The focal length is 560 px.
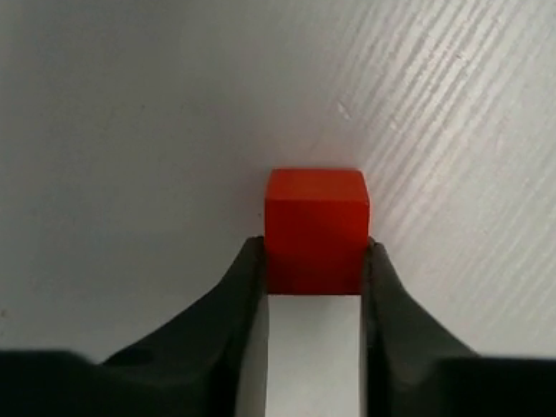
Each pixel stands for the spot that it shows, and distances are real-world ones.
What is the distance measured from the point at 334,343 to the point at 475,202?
61 millimetres

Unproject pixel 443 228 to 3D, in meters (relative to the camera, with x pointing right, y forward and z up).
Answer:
(0.049, 0.161, -0.006)

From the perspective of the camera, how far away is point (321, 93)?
5.80 inches

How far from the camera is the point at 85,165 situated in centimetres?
15.5

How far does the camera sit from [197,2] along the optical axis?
140 mm

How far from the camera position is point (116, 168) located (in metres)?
0.155

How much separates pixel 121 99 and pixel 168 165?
21mm

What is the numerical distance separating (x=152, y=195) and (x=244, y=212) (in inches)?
0.99

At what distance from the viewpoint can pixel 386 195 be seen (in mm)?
157

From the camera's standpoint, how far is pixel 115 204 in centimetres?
15.9

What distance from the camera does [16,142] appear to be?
15.3cm

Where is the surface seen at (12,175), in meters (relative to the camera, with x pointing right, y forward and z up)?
(-0.070, 0.156, 0.009)

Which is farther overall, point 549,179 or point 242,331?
point 549,179

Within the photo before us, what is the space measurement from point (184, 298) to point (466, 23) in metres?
0.110

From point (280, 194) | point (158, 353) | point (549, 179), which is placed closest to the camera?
point (158, 353)

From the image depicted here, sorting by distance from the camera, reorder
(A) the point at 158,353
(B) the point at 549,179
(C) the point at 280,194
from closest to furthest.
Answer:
1. (A) the point at 158,353
2. (C) the point at 280,194
3. (B) the point at 549,179

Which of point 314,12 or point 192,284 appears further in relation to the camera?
point 192,284

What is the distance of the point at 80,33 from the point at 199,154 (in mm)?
41

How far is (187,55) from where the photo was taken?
0.144 metres

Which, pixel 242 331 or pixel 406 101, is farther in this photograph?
pixel 406 101

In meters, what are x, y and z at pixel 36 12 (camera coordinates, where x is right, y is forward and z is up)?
(-0.058, 0.141, 0.048)

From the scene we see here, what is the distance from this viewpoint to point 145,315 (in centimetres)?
17.2

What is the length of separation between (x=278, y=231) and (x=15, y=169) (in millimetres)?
74
